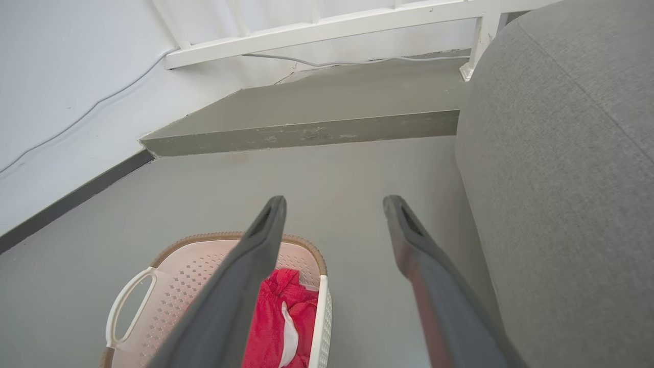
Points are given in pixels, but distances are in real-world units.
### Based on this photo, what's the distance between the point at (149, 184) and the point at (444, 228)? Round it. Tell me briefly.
~82 cm

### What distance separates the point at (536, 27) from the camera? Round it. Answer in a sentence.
It's 26 cm away.

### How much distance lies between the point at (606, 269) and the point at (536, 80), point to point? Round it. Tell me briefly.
Roughly 17 cm.

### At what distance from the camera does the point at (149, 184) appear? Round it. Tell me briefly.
Maybe 76 cm.

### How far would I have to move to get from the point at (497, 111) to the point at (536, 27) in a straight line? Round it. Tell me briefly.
About 10 cm.

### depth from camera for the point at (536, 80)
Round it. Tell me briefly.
23 cm.

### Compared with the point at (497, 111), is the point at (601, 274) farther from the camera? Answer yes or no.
no

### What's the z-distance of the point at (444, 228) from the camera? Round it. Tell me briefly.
Depth: 46 cm.

